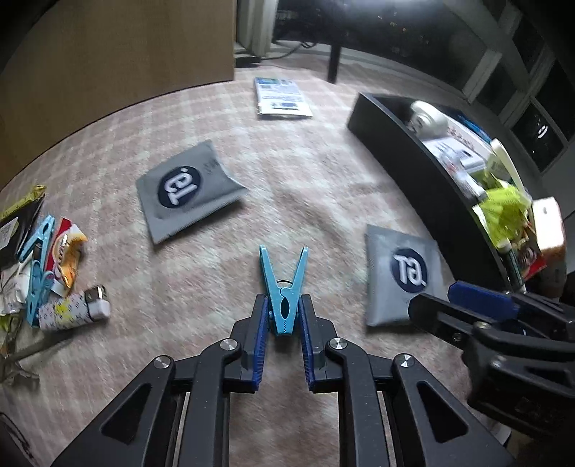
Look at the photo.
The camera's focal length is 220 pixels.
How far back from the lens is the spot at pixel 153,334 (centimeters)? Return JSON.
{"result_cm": 10.2}

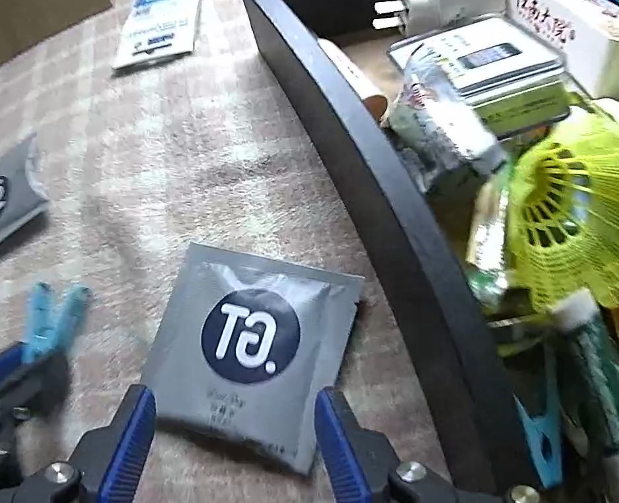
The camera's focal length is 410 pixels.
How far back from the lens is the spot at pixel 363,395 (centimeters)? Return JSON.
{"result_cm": 13.6}

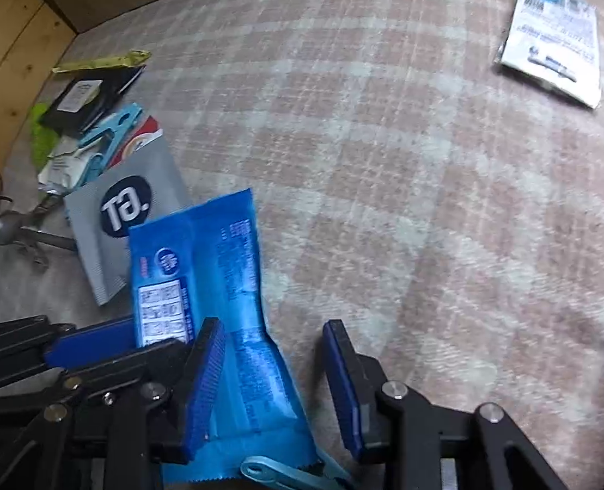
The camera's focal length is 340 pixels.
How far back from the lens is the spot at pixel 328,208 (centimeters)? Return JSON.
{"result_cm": 13.8}

